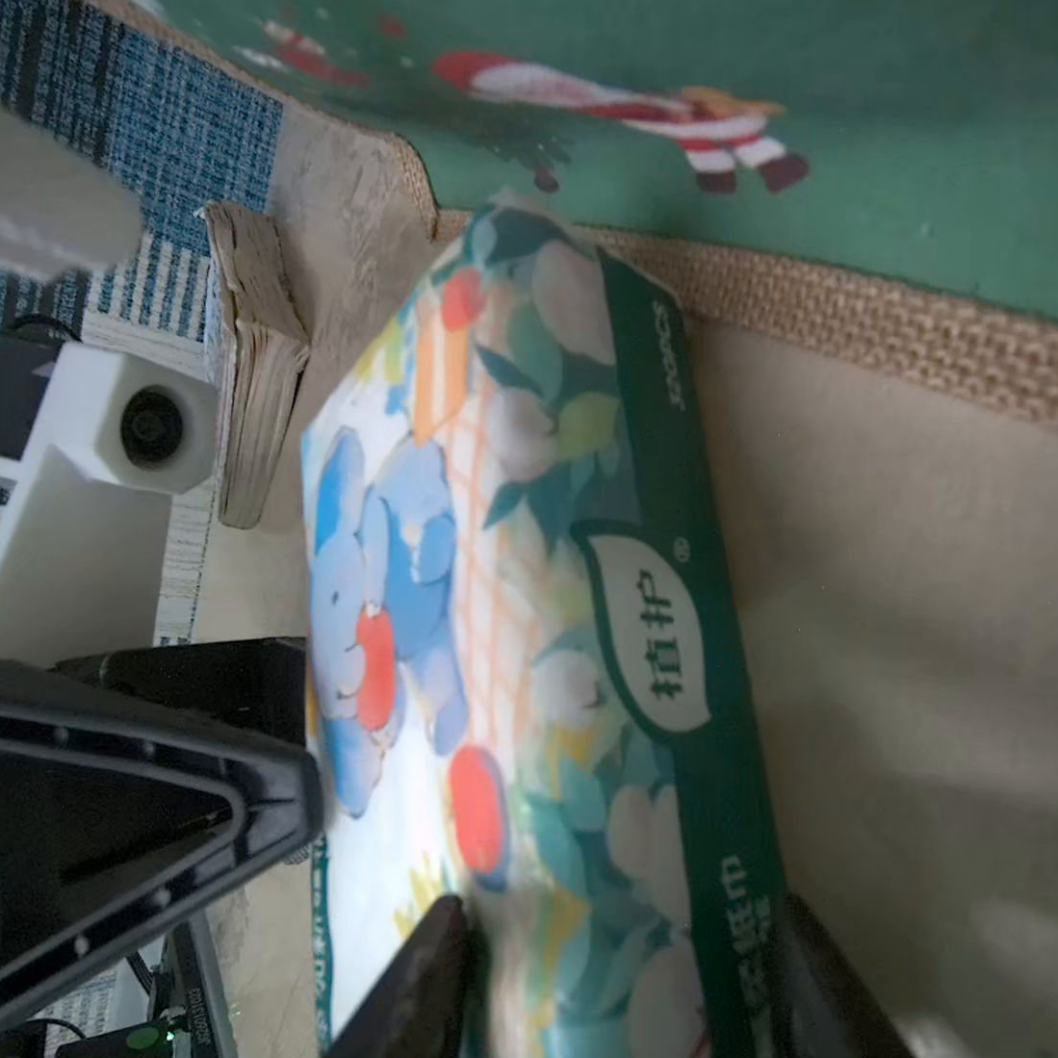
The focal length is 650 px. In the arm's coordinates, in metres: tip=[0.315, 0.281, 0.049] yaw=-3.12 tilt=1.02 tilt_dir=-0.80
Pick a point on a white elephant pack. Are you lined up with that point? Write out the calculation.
White elephant pack: at (537, 740)
Going straight down, the gripper lands at: (624, 939)
Offset right in the picture ≈ -0.002 m
Offset up in the picture ≈ 0.027 m
Picture right, in the arm's axes = (cos(yaw), sin(yaw)) = (cos(-3.12), sin(-3.12)) = (-1.000, -0.022)
Picture up, in the arm's axes = (-sin(yaw), cos(yaw)) = (0.022, -1.000)
Move = offset right * picture right + offset up * picture up = -0.002 * (-1.000, -0.022) + 0.027 * (0.022, -1.000) = (0.003, -0.027) m
New position = tip + move = (0.315, 0.281) + (0.003, -0.027) = (0.318, 0.254) m
Length of the move = sqrt(0.003^2 + (-0.027)^2) = 0.027 m
Lined up (within 0.02 m)? 0.027 >= 0.02, so no
